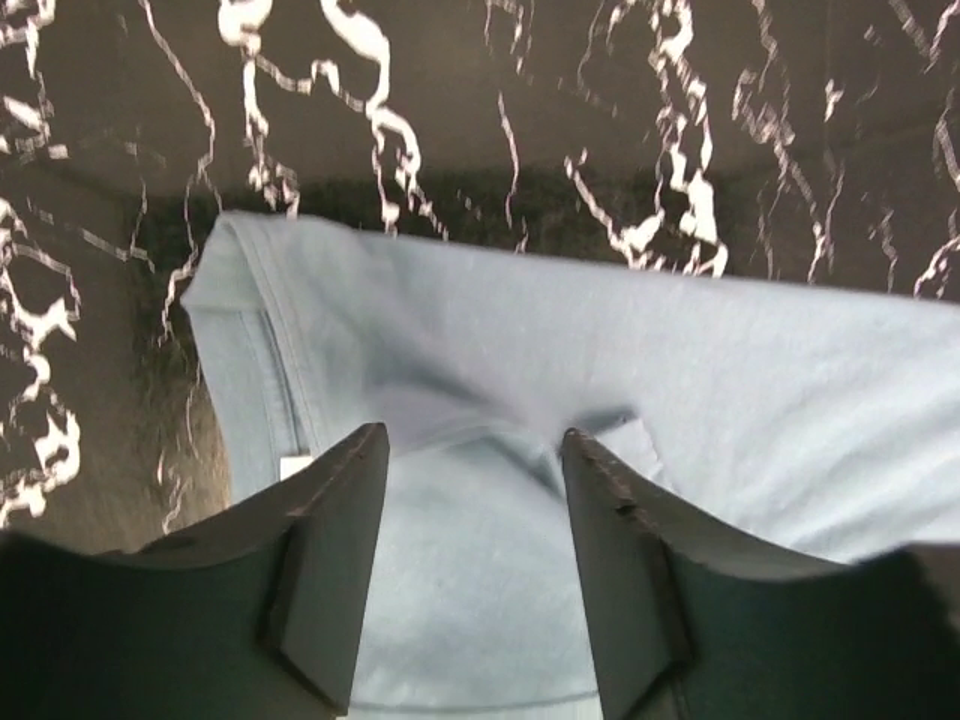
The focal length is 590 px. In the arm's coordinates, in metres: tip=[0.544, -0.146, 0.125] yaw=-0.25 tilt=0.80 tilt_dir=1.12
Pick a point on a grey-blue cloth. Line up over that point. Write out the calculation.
Grey-blue cloth: pixel (791, 408)
Going straight down, the gripper lands at: (427, 390)
Error right in the image ≈ 0.177 m
Error up in the image ≈ -0.011 m
Image right, in the arm's axes = (cos(yaw), sin(yaw)) = (cos(-0.25), sin(-0.25)) = (0.969, -0.247)
Image up, in the arm's axes = (-sin(yaw), cos(yaw)) = (0.247, 0.969)
Move = error right * image right + error up * image up = 0.177 * (0.969, -0.247) + (-0.011) * (0.247, 0.969) = (0.169, -0.054) m
New position = tip + move = (0.544, -0.146) + (0.169, -0.054) = (0.713, -0.200) m
Distance to move = sqrt(0.169^2 + (-0.054)^2) = 0.177 m
Lined up before moving (within 0.02 m)? 0.177 >= 0.02, so no
